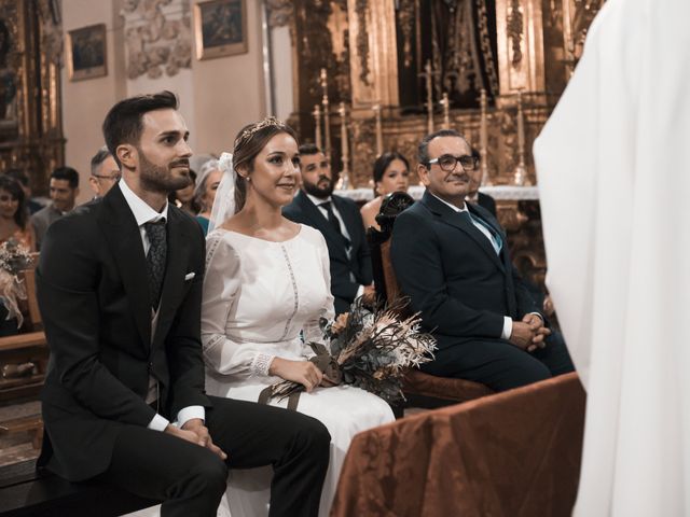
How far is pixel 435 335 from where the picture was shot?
4438mm

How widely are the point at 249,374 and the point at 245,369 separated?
1.1 inches

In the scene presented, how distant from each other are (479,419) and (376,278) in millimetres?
2772

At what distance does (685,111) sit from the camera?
1529 millimetres

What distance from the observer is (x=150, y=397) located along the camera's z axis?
3289 millimetres

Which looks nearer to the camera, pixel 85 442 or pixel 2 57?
pixel 85 442

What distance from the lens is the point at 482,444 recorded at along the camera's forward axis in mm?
1953

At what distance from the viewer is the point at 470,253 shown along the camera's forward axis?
4488 millimetres

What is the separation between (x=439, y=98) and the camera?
1131cm

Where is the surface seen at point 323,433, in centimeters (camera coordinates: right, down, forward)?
(-7, 56, 322)

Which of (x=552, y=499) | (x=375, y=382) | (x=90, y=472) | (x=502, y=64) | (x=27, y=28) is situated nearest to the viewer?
(x=552, y=499)

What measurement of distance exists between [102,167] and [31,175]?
1054 cm

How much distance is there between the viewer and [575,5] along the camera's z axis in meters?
9.83

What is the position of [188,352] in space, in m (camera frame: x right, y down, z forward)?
(-0.52, 0.31, 3.35)

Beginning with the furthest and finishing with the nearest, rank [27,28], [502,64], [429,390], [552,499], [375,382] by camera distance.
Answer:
[27,28]
[502,64]
[429,390]
[375,382]
[552,499]

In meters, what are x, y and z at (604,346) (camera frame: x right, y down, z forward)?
(0.41, 0.14, 1.58)

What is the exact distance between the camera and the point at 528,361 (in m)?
4.29

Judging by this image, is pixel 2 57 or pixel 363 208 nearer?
pixel 363 208

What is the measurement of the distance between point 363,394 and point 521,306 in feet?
4.64

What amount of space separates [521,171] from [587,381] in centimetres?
817

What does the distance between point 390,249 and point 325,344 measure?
858mm

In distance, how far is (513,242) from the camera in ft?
32.6

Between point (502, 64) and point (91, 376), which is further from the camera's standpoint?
point (502, 64)
